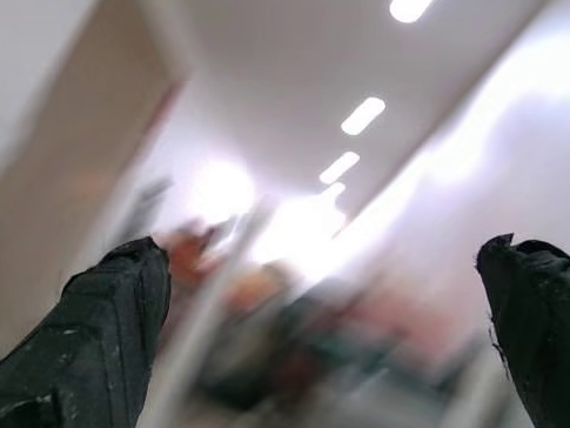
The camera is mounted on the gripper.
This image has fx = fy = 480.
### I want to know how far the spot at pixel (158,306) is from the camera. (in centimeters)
9.2 cm.

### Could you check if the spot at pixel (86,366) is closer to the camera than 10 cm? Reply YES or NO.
YES.

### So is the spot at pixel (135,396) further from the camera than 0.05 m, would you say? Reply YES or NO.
YES.

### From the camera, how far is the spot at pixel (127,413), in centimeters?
7.7 cm.

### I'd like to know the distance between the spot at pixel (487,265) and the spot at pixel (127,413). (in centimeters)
7.5 cm.

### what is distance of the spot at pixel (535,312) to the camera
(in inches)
3.1 in.

